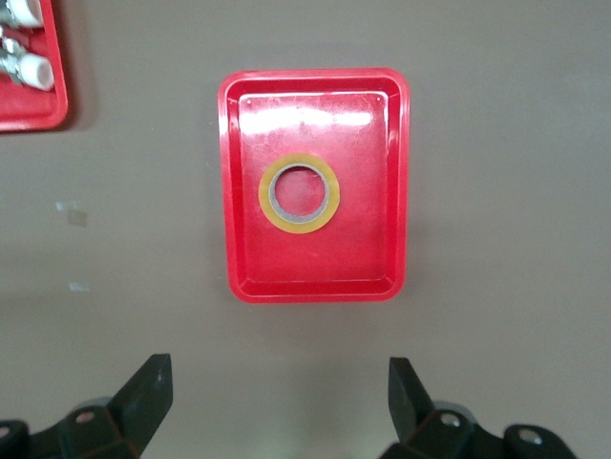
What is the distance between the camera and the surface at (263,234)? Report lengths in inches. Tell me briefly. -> The surface at (263,234) sits 22.5 inches from the camera.
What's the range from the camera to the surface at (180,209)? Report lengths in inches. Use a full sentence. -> The camera's distance to the surface at (180,209) comes out to 22.3 inches.
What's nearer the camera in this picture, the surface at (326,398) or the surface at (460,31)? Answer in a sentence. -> Looking at the surface at (326,398) and the surface at (460,31), the camera sits closer to the surface at (460,31).
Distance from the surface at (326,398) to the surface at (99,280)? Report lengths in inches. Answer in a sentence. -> The distance separating the surface at (99,280) and the surface at (326,398) is roughly 16.5 inches.
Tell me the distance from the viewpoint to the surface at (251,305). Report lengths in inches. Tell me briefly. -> The depth of the surface at (251,305) is 23.4 inches.
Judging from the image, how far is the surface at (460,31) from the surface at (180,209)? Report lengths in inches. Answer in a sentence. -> The direct distance between the surface at (460,31) and the surface at (180,209) works out to 18.9 inches.
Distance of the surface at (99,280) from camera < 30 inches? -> Yes.
